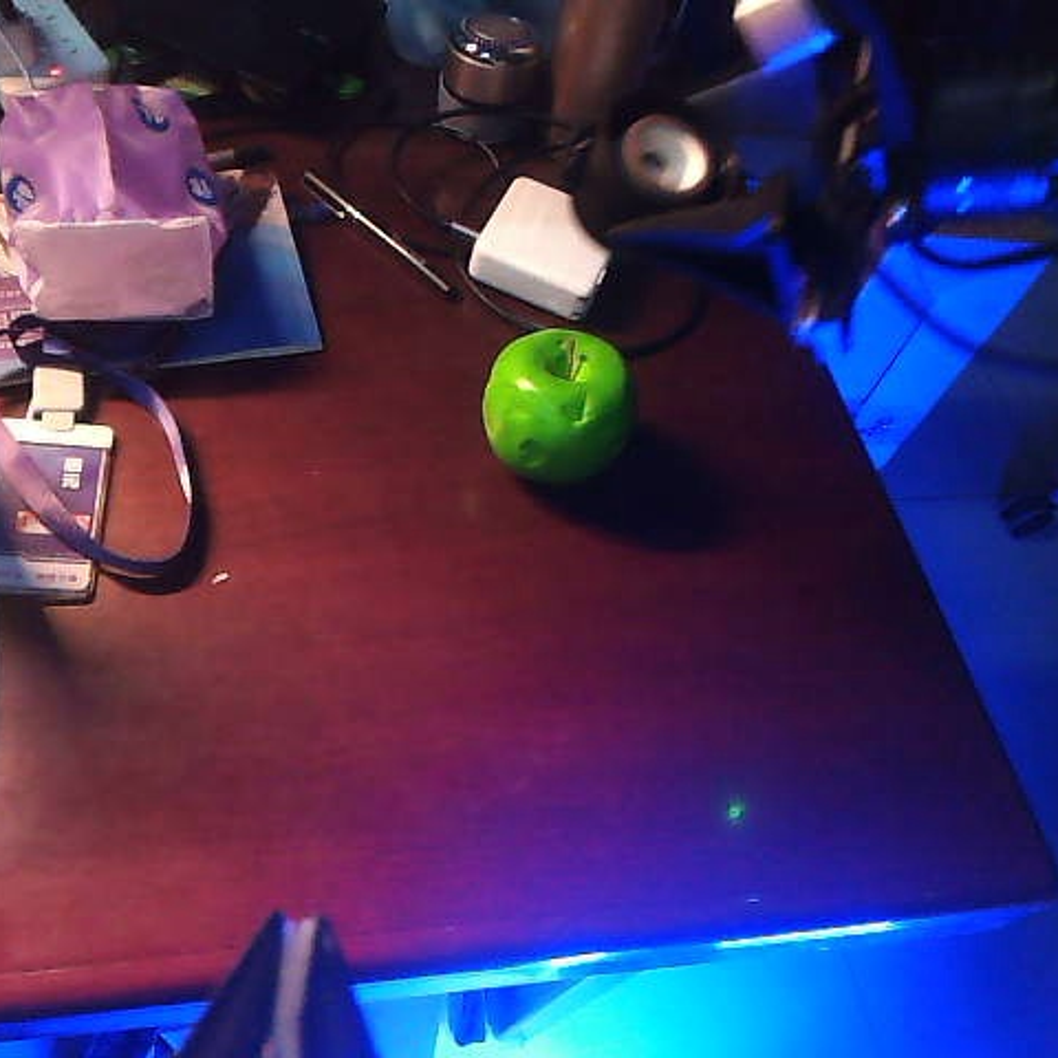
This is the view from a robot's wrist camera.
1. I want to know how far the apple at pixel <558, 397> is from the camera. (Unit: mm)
Roughly 500 mm.
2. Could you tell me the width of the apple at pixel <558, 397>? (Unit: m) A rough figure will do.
0.08 m wide.
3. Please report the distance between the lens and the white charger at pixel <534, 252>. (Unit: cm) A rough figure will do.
The depth is 62 cm.
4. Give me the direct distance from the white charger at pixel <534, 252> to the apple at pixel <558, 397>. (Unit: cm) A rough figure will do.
Estimated: 16 cm.
